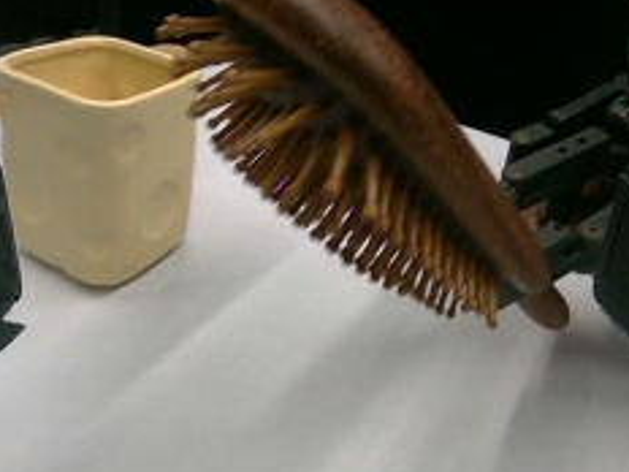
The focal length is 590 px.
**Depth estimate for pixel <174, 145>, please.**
0.296 m or so.

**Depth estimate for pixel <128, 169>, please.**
0.271 m or so.

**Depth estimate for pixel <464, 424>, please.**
0.286 m or so.

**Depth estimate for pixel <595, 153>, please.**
0.247 m or so.

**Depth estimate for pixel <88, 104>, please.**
0.245 m or so.

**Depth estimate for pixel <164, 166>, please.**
0.295 m or so.

